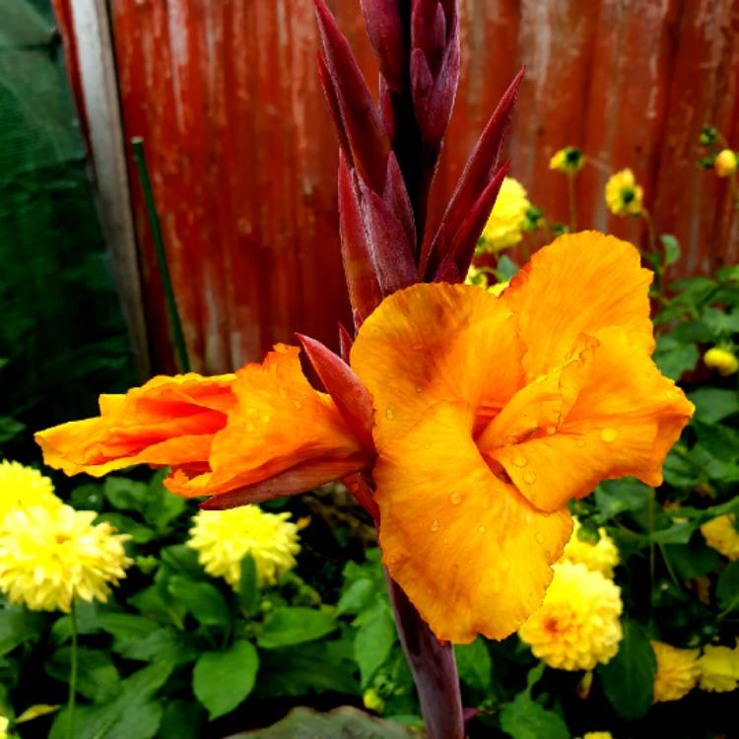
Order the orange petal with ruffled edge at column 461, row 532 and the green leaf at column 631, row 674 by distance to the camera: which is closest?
The orange petal with ruffled edge.

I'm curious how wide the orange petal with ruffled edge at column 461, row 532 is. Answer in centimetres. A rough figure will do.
6 centimeters.

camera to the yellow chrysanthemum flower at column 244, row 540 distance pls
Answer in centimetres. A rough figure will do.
82 centimeters.

